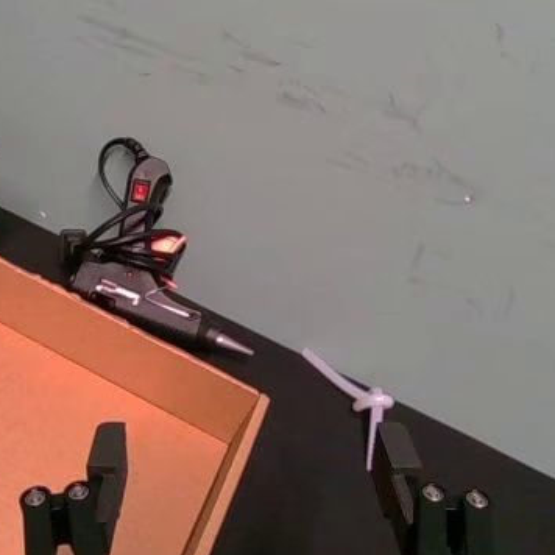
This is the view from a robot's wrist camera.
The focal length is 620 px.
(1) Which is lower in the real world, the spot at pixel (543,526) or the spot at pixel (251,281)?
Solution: spot at pixel (543,526)
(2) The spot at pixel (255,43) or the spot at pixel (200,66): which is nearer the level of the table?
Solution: spot at pixel (200,66)
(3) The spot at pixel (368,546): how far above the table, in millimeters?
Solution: 0
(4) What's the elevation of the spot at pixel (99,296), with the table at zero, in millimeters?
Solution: 17
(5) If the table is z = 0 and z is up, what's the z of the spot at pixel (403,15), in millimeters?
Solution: 230
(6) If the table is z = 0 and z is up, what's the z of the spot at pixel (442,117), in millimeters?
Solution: 188
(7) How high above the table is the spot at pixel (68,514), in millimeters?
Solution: 118
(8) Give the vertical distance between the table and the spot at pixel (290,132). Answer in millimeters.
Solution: 143
